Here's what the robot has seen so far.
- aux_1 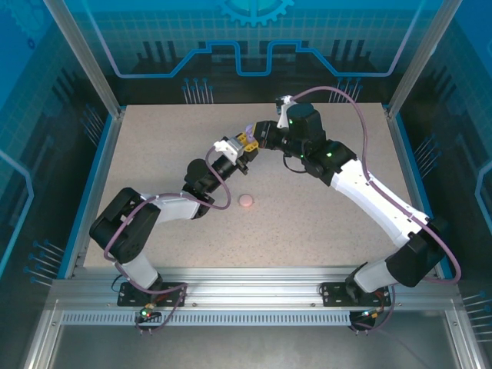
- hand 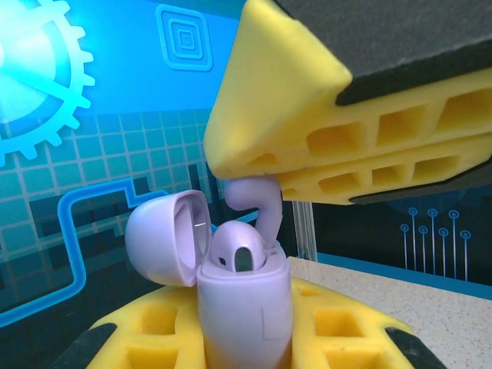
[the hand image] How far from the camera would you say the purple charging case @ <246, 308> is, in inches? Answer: 2.2 in
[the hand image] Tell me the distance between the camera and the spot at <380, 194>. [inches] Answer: 3.3 in
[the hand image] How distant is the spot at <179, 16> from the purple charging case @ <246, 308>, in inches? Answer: 24.5 in
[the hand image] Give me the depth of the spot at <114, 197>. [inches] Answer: 18.9 in
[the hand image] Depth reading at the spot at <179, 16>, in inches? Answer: 22.1 in
